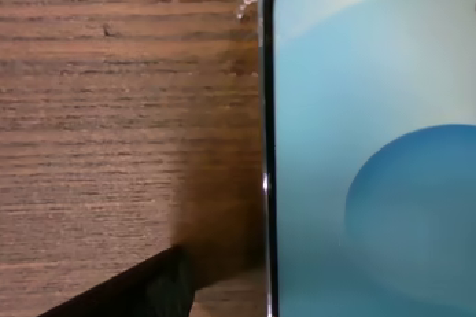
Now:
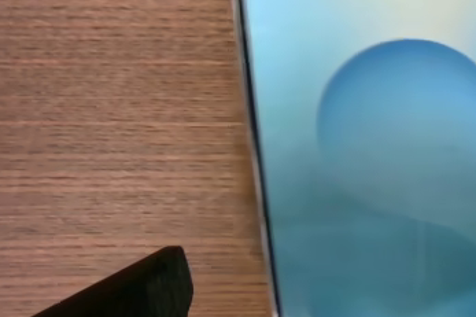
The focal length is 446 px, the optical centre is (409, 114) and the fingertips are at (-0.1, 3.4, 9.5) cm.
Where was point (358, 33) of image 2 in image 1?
[404, 115]
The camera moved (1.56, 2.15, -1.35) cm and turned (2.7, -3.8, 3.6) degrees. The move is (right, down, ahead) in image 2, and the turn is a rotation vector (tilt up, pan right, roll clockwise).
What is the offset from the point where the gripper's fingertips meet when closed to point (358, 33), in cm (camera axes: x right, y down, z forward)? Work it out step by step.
In image 1: (404, 115)
Lens distortion: small
Corrected for the turn = (404, 115) rotated by (-2.7, 3.8, -3.6) degrees = (434, 135)
Parallax in y = 135 − 33 = 102 px
Pixels from centre = 135 − 114 = 21 px
Depth = (focal length × move down − pixels from centre × move ahead) ÷ parallax = (446 × 2.15 − 21 × (-1.35)) ÷ 102 = (958.9 − (-28.35)) ÷ 102 = 987.25 ÷ 102 = 9.7 cm
Right of the camera = (x − centre x) × depth ÷ focal length = (358 − 409) × 9.7 ÷ 446 = -1.1 cm
Down from the camera = (y − centre y) × depth ÷ focal length = (33 − 114) × 9.7 ÷ 446 = -1.8 cm
Offset = (right, down, depth) − fingertips = (-1.1, -1.8, 9.7) − (-0.1, 3.4, 9.5) = (-1.0, -5.2, 0.2) cm
Between the fingers? no
